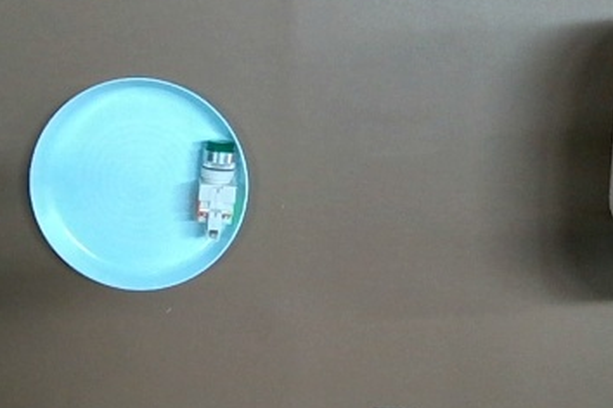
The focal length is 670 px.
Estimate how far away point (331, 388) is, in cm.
62.8
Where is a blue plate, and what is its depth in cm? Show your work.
Location: (116, 154)
Edge pixels: (30, 184), (246, 184)
Size in the image = 246 - 30 = 216 px
True size ≈ 18.4 cm
Depth = focal length · true size / size in the image = 670 · 18.4 / 216 = 57.1 cm
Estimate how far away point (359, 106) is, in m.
0.577
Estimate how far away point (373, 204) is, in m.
0.595
